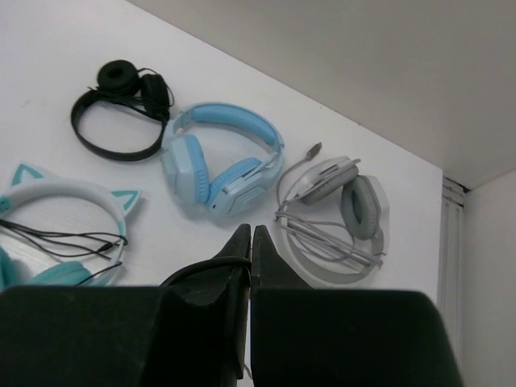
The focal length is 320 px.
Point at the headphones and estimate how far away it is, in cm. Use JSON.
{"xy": [244, 183], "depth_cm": 45.9}
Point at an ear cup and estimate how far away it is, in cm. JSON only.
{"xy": [360, 210], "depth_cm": 55.1}
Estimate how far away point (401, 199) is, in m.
0.670
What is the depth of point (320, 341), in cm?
3.0
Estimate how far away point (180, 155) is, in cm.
44.2
